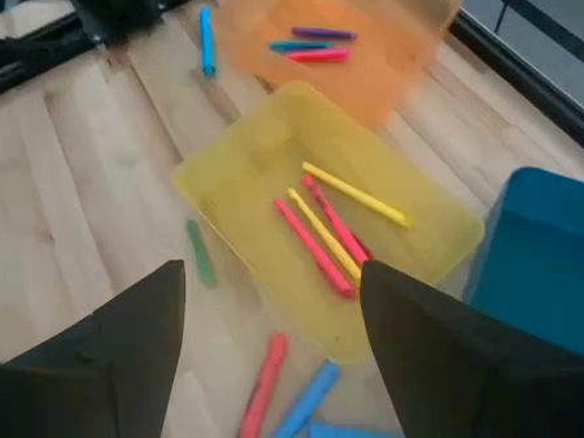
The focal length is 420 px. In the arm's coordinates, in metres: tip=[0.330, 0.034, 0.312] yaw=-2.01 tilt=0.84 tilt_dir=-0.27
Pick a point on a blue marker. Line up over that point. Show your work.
Blue marker: pixel (310, 399)
Going straight down, the gripper lands at: (310, 379)
Offset right in the picture ≈ 0.000 m
Offset up in the picture ≈ -0.018 m
Picture right, in the arm's axes = (cos(yaw), sin(yaw)) = (cos(-2.01), sin(-2.01)) = (-0.425, -0.905)
Picture up, in the arm's axes = (-sin(yaw), cos(yaw)) = (0.905, -0.425)
Move = offset right · picture right + offset up · picture up = 0.000 · (-0.425, -0.905) + (-0.018) · (0.905, -0.425) = (-0.016, 0.008) m
New position = tip + move = (0.330, 0.034) + (-0.016, 0.008) = (0.314, 0.042) m
Distance to move = √((-0.016)² + 0.008²) = 0.018 m
Lined up before the move (within 0.02 m)? 0.018 < 0.02, so yes
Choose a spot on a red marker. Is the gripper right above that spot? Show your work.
Red marker: pixel (275, 351)
Going straight down, the gripper lands at: (310, 379)
Offset right in the picture ≈ -0.030 m
Offset up in the picture ≈ 0.024 m
Picture right, in the arm's axes = (cos(yaw), sin(yaw)) = (cos(-2.01), sin(-2.01)) = (-0.425, -0.905)
Picture up, in the arm's axes = (-sin(yaw), cos(yaw)) = (0.905, -0.425)
Move = offset right · picture right + offset up · picture up = -0.030 · (-0.425, -0.905) + 0.024 · (0.905, -0.425) = (0.034, 0.017) m
New position = tip + move = (0.330, 0.034) + (0.034, 0.017) = (0.364, 0.051) m
Distance to move = √(0.034² + 0.017²) = 0.038 m
Lined up (within 0.02 m)? 0.038 ≥ 0.02, so no
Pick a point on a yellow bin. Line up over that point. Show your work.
Yellow bin: pixel (238, 173)
Going straight down, the gripper lands at: (310, 379)
Offset right in the picture ≈ -0.069 m
Offset up in the picture ≈ 0.232 m
Picture right, in the arm's axes = (cos(yaw), sin(yaw)) = (cos(-2.01), sin(-2.01)) = (-0.425, -0.905)
Picture up, in the arm's axes = (-sin(yaw), cos(yaw)) = (0.905, -0.425)
Move = offset right · picture right + offset up · picture up = -0.069 · (-0.425, -0.905) + 0.232 · (0.905, -0.425) = (0.239, -0.036) m
New position = tip + move = (0.330, 0.034) + (0.239, -0.036) = (0.569, -0.002) m
Distance to move = √(0.239² + (-0.036)²) = 0.242 m
Lined up before the move (within 0.02 m)? 0.242 ≥ 0.02, so no
